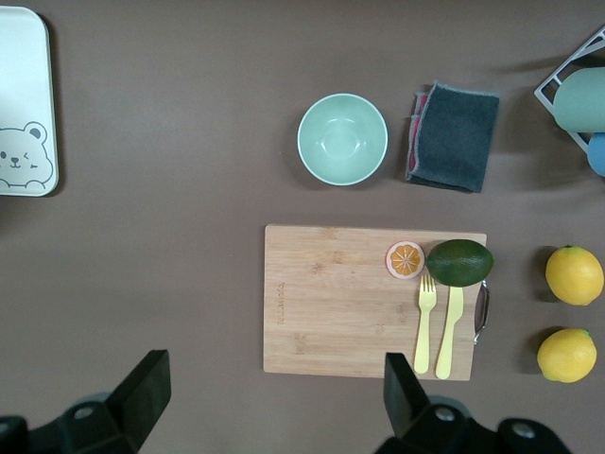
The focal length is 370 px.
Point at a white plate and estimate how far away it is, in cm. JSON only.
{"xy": [28, 146], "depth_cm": 55.2}
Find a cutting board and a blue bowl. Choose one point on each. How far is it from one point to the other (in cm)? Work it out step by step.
Cutting board: at (337, 311), depth ≈ 56.2 cm
Blue bowl: at (343, 136), depth ≈ 51.9 cm
Offset across the image ≈ 25.8 cm
Depth offset = 56.2 - 51.9 = 4.3 cm
Straight-line distance = √(offset across the image² + depth offset²) = √(25.8² + 4.3²) = 26.2 cm
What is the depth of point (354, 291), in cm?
55.6
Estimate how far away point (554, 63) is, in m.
0.509
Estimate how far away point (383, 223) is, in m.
0.551
